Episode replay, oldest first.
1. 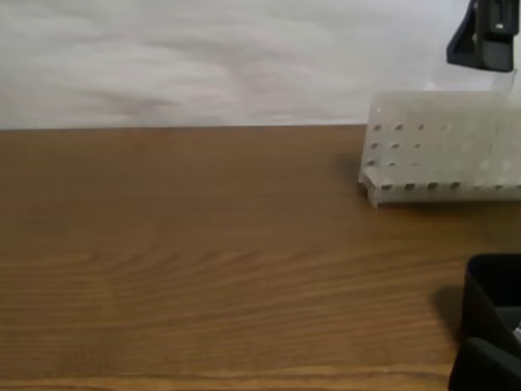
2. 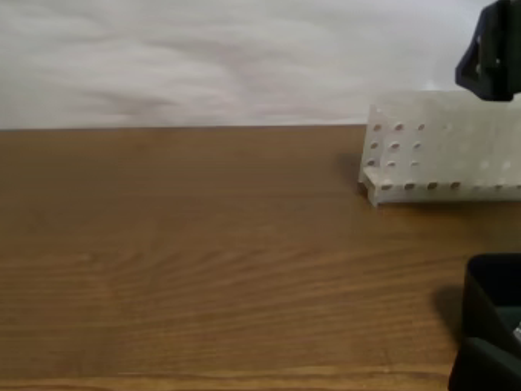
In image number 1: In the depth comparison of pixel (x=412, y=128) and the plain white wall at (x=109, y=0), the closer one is pixel (x=412, y=128).
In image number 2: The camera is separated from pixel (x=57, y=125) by 60.5 cm.
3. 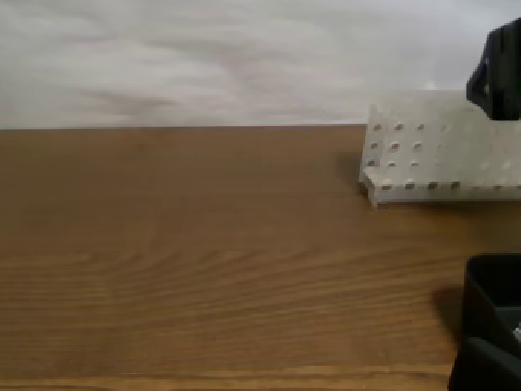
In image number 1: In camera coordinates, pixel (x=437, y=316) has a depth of 36.4 cm.
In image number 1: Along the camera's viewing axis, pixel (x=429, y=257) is 42.4 cm out.
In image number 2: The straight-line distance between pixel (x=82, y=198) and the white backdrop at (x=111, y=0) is 23.2 cm.
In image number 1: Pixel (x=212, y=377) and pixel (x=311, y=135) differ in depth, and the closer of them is pixel (x=212, y=377).
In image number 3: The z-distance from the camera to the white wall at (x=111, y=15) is 54.6 cm.
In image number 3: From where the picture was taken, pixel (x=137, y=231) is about 42.8 cm away.
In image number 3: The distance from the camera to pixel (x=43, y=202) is 45.9 cm.
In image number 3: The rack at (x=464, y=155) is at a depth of 47.4 cm.
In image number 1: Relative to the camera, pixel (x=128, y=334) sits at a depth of 32.9 cm.
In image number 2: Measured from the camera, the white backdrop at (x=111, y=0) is 53.7 cm away.
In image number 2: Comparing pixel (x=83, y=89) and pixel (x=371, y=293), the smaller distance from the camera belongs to pixel (x=371, y=293).
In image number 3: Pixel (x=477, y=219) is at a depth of 47.4 cm.
